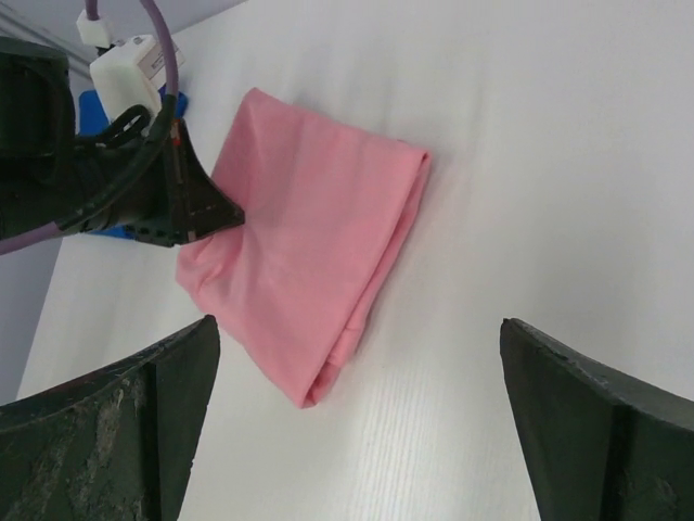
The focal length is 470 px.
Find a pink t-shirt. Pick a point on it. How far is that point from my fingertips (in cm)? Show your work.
Where the fingertips would meet: at (358, 328), depth ~ 14.9 cm
Pink t-shirt: at (301, 250), depth ~ 40.9 cm
Forward = object depth - fingertip depth = 40.9 - 14.9 = 26.0 cm
Right of the fingertips ~ -5.6 cm
Down from the fingertips ~ -3.2 cm
Distance = sqrt(forward**2 + right**2 + down**2) = sqrt(26.0**2 + (-5.6)**2 + (-3.2)**2) = 26.8 cm
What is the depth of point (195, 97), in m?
0.60
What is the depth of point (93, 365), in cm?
58.2
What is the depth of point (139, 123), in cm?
33.8
